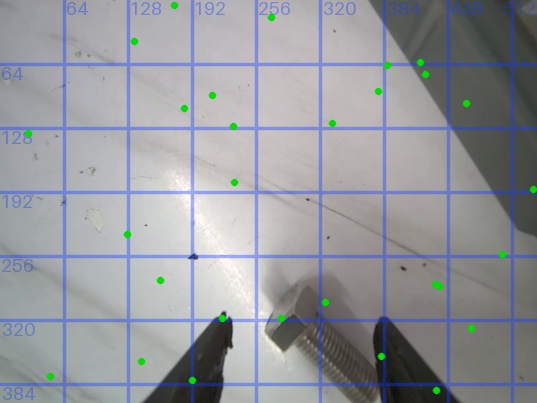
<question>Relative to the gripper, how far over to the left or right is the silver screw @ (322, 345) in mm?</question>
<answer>right: 10 mm</answer>
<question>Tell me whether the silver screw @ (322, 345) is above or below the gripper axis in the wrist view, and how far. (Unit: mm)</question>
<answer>down: 7 mm</answer>
